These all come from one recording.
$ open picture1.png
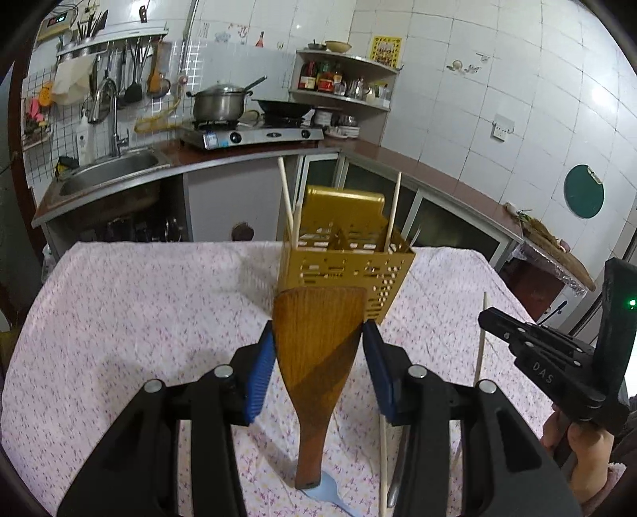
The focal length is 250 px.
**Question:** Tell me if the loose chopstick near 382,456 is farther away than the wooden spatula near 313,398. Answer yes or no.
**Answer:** Yes

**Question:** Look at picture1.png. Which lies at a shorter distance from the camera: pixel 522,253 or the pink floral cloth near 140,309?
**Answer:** Should be the pink floral cloth near 140,309.

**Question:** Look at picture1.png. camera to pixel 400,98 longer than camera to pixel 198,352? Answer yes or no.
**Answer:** Yes

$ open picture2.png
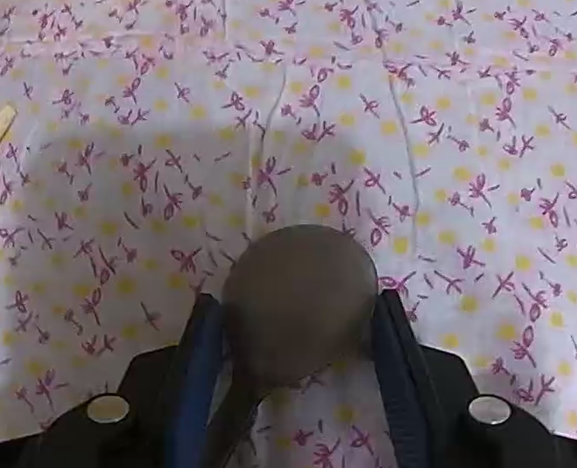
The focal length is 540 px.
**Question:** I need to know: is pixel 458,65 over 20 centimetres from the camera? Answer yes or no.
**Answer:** No

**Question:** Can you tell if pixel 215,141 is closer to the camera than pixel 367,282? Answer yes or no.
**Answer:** No

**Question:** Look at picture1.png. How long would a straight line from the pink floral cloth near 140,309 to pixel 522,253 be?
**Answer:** Just about 140.0 centimetres.

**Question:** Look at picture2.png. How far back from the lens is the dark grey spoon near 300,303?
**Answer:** Depth: 11.6 centimetres.

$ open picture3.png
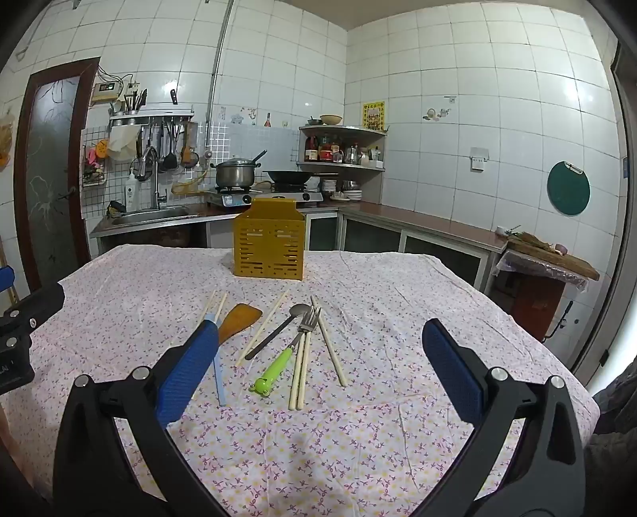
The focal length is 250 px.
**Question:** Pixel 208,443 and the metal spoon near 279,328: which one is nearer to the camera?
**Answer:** Pixel 208,443 is closer to the camera.

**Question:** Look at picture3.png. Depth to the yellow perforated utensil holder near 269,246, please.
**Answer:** The yellow perforated utensil holder near 269,246 sits about 50.3 centimetres away.

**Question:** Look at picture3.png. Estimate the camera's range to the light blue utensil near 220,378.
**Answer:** About 24.3 centimetres from the camera.

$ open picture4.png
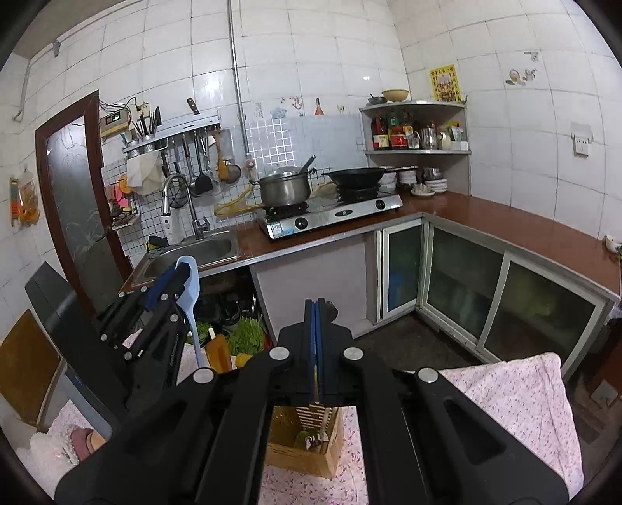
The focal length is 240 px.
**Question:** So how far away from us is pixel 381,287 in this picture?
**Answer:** Estimated at 122.6 centimetres.

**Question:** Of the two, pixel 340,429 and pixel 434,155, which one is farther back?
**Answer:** Probably pixel 434,155.

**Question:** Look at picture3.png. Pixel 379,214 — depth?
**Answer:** Estimated at 148.9 centimetres.

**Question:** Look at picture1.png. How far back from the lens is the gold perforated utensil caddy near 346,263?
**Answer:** About 26.3 centimetres from the camera.

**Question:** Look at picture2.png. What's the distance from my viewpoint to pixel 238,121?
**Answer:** That's 14.6 centimetres.

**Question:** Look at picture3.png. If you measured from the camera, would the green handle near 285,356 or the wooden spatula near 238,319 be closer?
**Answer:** The green handle is closest.

